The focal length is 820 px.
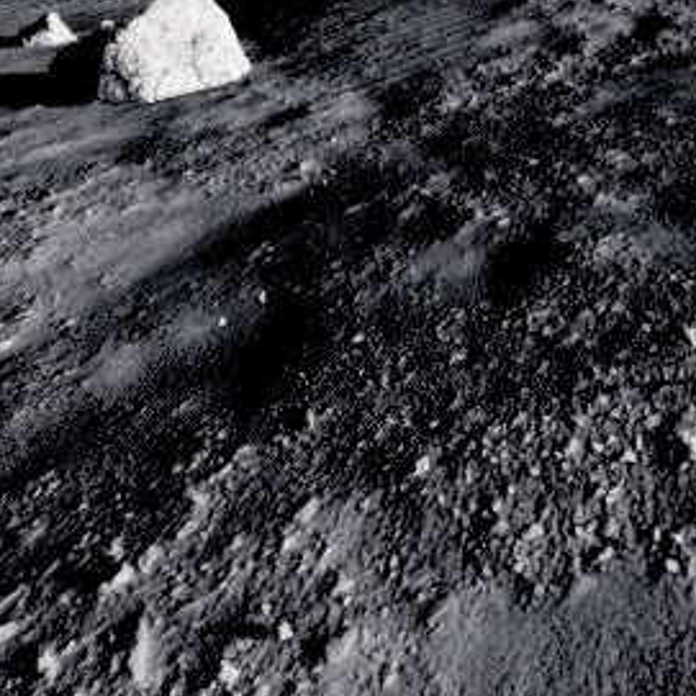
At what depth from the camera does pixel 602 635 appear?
2.11m

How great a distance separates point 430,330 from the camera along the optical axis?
3490 mm

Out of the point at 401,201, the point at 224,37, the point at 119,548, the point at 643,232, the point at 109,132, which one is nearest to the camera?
the point at 119,548

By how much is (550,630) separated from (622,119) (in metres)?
4.29

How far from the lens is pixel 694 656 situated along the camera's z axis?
6.54ft

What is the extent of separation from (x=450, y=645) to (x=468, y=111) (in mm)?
5141

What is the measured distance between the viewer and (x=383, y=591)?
2404 mm

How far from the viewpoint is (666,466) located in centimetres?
246

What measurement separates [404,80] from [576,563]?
6.25 m

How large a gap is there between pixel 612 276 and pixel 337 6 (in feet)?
31.5

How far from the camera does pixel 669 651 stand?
202 cm

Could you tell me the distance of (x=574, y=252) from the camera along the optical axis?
3750mm

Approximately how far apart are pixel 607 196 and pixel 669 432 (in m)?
2.02

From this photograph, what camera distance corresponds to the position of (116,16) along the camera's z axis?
15090mm

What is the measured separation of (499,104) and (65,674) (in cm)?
534

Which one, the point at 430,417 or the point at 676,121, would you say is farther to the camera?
the point at 676,121

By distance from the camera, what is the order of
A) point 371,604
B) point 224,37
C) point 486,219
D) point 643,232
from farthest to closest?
point 224,37, point 486,219, point 643,232, point 371,604

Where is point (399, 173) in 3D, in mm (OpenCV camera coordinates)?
(347, -1176, 5464)

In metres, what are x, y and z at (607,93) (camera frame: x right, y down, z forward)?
(2.10, -2.06, 6.22)

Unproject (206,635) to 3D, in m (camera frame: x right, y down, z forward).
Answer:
(-0.33, 0.71, 2.46)

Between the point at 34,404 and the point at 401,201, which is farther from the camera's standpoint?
the point at 401,201

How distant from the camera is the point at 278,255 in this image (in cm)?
467

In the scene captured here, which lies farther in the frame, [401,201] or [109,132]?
[109,132]
